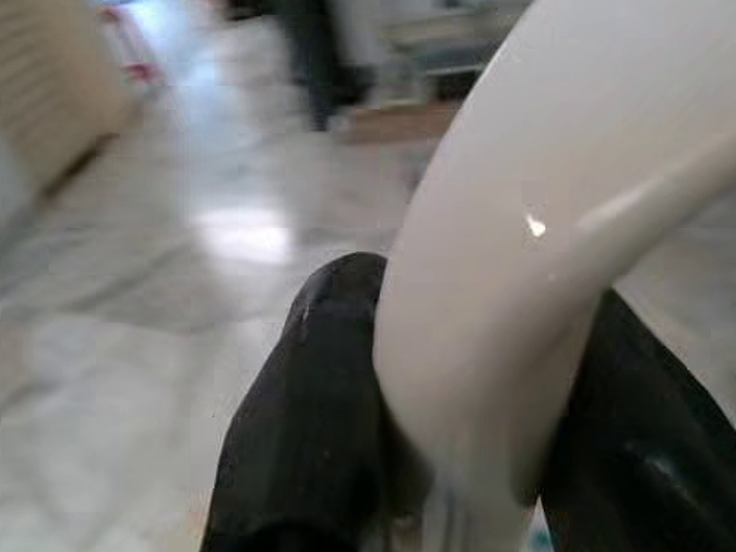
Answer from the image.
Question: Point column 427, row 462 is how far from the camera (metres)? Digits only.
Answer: 0.063

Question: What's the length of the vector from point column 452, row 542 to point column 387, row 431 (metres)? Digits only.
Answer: 0.022

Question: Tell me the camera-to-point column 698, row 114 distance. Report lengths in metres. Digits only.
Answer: 0.063

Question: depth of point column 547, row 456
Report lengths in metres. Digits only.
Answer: 0.067

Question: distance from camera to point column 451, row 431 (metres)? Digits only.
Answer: 0.060

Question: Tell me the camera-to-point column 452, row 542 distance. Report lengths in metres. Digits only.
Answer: 0.073

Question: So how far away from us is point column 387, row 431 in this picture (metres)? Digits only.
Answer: 0.062

